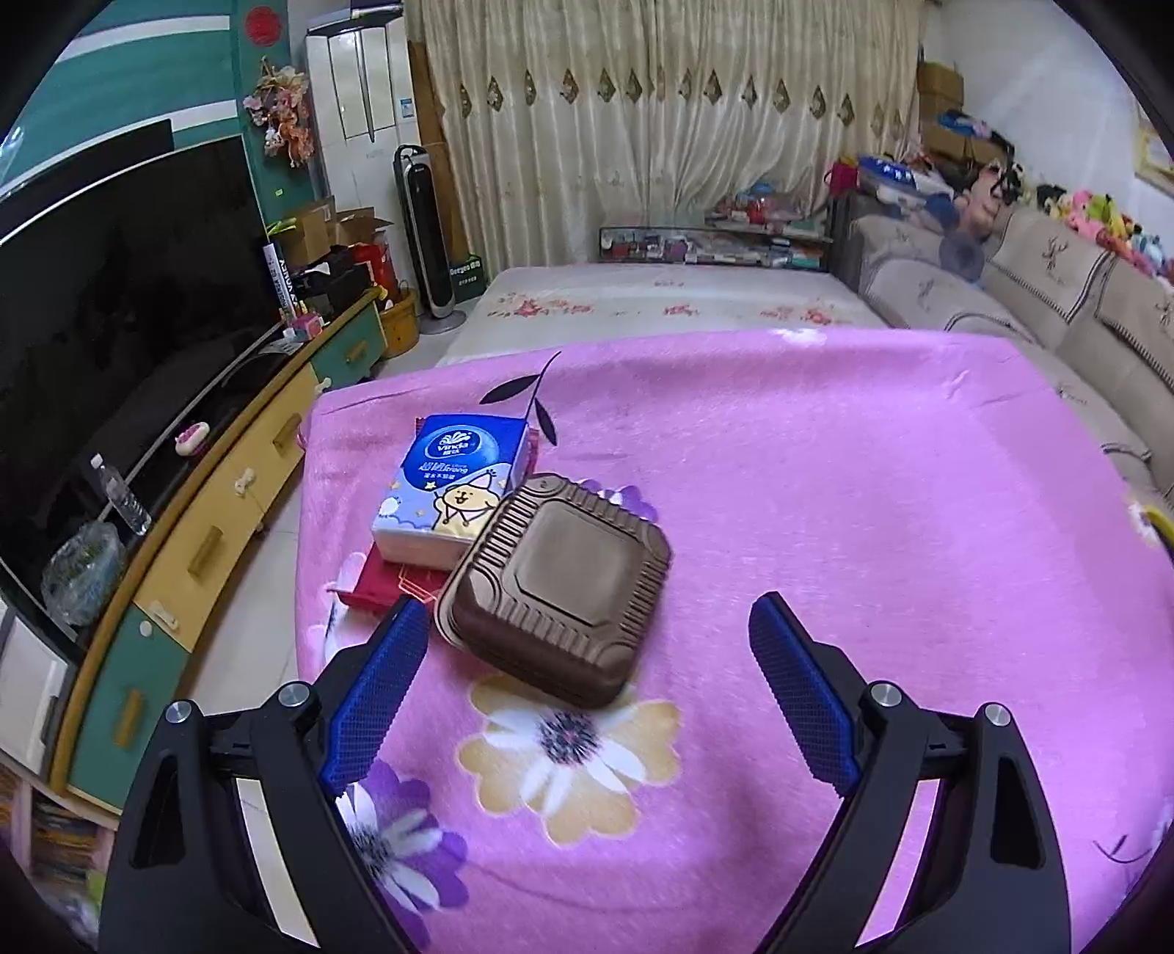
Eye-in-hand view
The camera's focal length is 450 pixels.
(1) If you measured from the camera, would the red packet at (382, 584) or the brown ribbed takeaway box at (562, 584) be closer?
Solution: the brown ribbed takeaway box
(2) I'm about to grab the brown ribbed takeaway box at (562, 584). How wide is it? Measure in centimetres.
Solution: 6.2 centimetres
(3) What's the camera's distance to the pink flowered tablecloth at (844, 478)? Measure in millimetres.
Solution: 201 millimetres
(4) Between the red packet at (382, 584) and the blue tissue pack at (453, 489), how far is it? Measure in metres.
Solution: 0.049 metres
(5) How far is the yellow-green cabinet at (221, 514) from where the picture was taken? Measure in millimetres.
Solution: 964 millimetres
